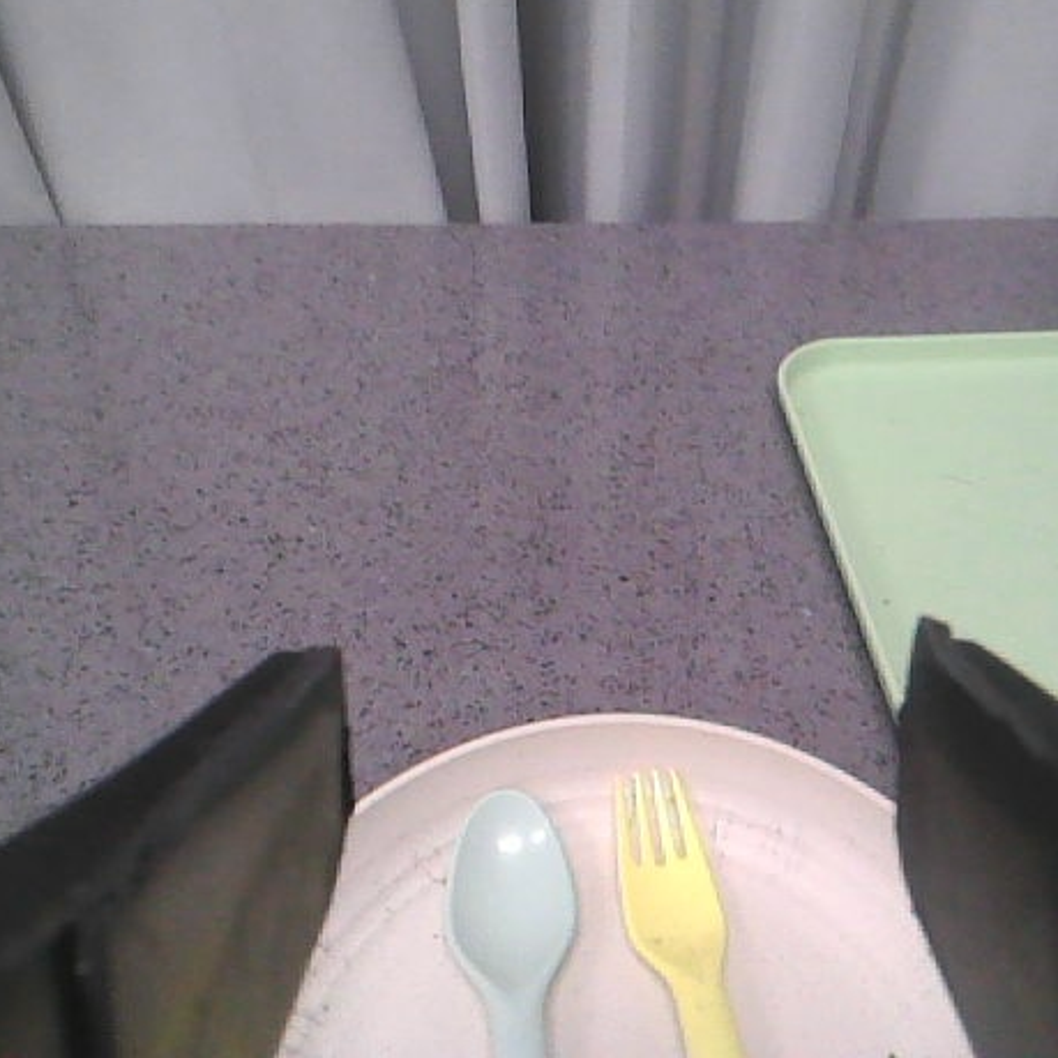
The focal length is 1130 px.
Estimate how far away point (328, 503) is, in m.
0.418
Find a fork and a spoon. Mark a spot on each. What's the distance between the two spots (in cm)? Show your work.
Fork: pixel (671, 895), depth ≈ 29.5 cm
Spoon: pixel (512, 897), depth ≈ 29.0 cm
Offset in the image plane ≈ 4.1 cm
Depth offset = 29.5 - 29.0 = 0.5 cm
Straight-line distance = √(offset in the image plane² + depth offset²) = √(4.1² + 0.5²) = 4.1 cm
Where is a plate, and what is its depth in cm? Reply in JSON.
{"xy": [830, 966], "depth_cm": 28.8}
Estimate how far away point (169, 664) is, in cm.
35.7
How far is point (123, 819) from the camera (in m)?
0.078
